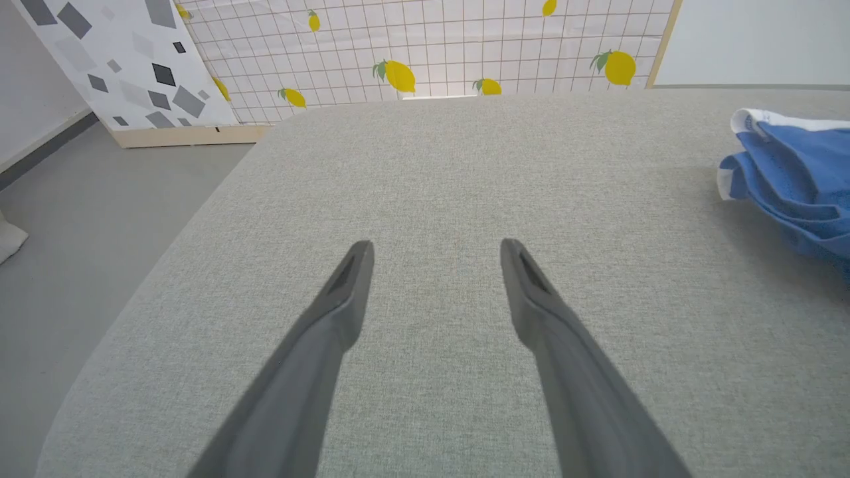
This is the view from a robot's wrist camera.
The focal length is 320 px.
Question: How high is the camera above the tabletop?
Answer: It's 8.2 inches up.

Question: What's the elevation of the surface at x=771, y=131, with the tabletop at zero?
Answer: It's 2.3 inches up.

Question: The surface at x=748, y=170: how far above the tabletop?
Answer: It's 1.6 inches up.

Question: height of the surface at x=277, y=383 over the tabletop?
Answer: It's 5.8 inches up.

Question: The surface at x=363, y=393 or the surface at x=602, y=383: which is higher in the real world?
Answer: The surface at x=602, y=383 is higher.

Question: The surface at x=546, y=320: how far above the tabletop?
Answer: It's 5.1 inches up.

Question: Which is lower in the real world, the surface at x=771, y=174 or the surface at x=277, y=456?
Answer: The surface at x=771, y=174 is lower.

